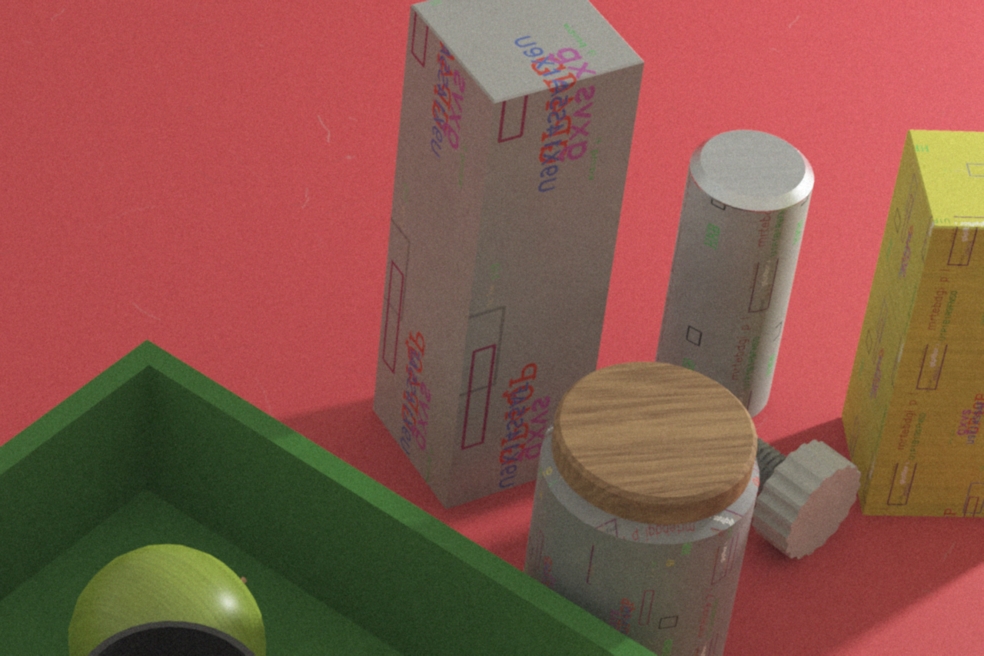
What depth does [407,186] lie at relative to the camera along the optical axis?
4.211 ft

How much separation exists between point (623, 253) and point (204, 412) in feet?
0.918

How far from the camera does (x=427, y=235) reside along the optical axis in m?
1.280

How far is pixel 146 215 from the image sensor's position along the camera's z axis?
146.6 cm

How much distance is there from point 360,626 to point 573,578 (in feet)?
0.375

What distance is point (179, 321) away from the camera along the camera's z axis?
1.414 metres

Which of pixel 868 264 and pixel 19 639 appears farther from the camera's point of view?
pixel 868 264

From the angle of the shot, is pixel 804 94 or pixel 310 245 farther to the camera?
pixel 804 94

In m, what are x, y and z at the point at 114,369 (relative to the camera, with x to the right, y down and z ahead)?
(-0.154, 0.017, 1.278)

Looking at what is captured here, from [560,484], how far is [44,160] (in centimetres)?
40.1

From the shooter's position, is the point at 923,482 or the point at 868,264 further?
the point at 868,264

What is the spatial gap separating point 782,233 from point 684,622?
190 mm

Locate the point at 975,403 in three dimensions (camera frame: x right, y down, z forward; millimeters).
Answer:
(204, 32, 1320)

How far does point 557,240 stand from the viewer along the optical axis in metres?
1.263

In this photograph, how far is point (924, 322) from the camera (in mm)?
1286

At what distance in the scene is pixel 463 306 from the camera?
1267mm

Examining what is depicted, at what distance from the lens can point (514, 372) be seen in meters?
1.304
